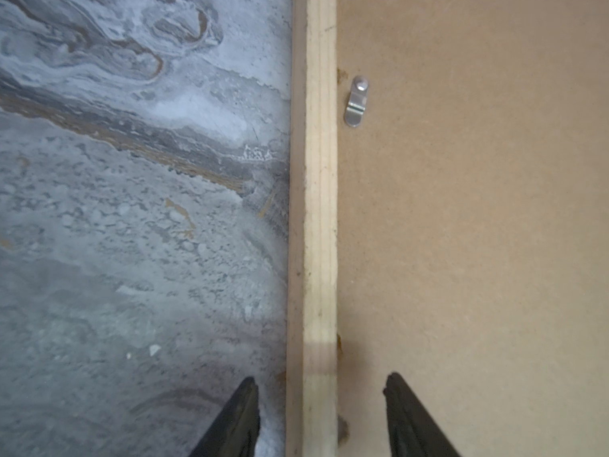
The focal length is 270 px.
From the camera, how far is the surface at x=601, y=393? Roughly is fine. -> 0.14 m
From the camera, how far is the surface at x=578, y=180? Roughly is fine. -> 0.15 m
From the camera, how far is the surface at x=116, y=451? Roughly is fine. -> 0.09 m
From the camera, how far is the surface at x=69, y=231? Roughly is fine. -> 0.10 m
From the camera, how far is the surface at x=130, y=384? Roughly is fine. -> 0.10 m
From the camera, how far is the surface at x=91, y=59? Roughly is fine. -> 0.10 m
